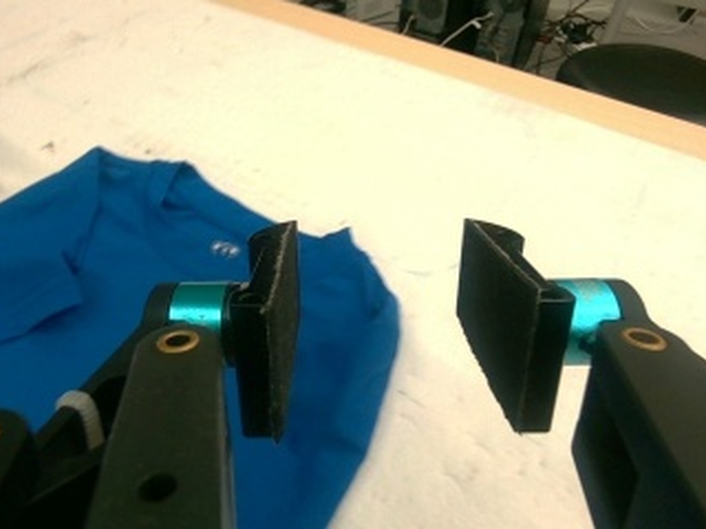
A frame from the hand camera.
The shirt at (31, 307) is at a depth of 24.3 centimeters.
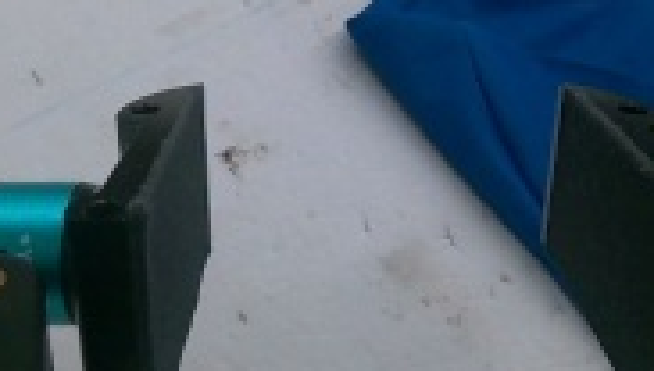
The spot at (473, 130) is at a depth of 20.2 centimeters.
